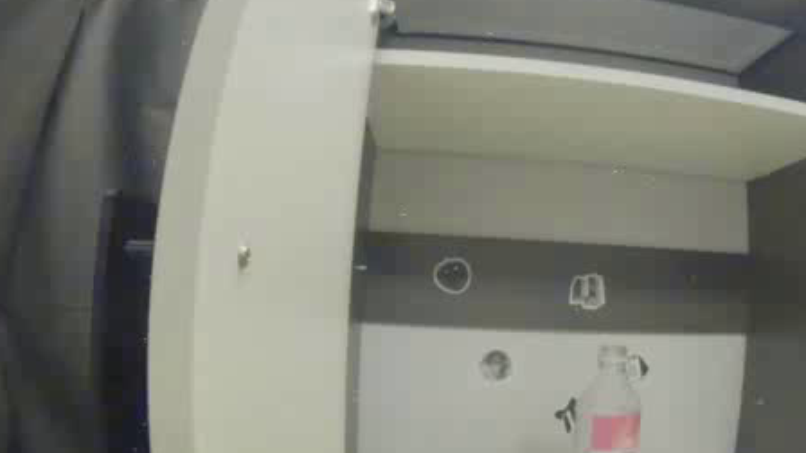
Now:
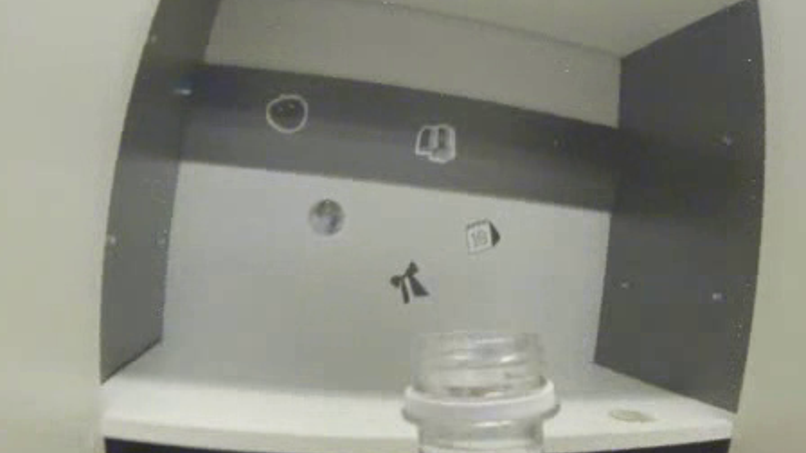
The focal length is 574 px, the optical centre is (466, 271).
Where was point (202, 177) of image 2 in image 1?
[383, 338]
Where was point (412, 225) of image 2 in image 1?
[571, 366]
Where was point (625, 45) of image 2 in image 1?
[750, 172]
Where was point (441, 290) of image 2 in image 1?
[598, 420]
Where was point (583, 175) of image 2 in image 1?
[720, 304]
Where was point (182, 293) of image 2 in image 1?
[371, 437]
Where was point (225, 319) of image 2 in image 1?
out of view
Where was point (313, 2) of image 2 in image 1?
[459, 164]
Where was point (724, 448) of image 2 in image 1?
out of view
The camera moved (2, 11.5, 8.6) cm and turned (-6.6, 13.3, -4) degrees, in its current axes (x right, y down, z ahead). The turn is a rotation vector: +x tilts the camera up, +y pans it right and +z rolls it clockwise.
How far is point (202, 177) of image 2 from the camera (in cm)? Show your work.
Match in image 1: (383, 338)
Lens distortion: too large to triangulate
Depth by eye ≈ 56.6 cm
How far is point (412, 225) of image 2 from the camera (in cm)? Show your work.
Match in image 1: (571, 366)
Lens distortion: too large to triangulate
Depth by eye ≈ 63.7 cm
